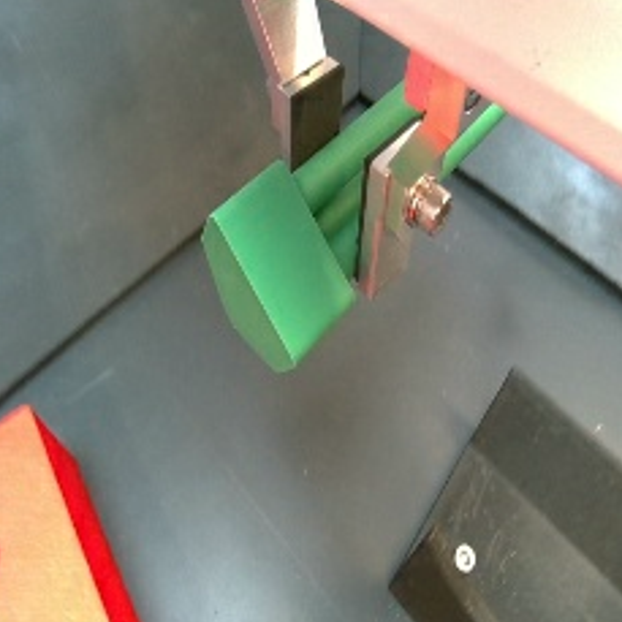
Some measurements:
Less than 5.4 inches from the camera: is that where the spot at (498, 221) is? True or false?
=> false
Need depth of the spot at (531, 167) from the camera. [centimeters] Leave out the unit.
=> 31.6
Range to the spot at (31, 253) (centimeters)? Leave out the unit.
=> 24.7
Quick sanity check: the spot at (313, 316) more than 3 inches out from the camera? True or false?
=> true
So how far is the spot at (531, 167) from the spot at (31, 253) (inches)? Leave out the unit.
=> 13.4
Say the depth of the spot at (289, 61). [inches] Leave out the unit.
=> 5.3
